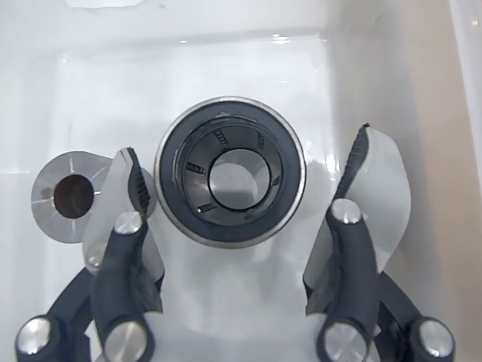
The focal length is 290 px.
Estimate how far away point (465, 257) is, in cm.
7.4
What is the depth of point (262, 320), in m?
0.15
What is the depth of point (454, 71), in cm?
7.7
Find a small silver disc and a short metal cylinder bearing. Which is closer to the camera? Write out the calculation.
Small silver disc: at (65, 199), depth ≈ 12.2 cm
Short metal cylinder bearing: at (232, 179), depth ≈ 16.8 cm
Depths: 12.2 < 16.8
Closer to the camera: small silver disc
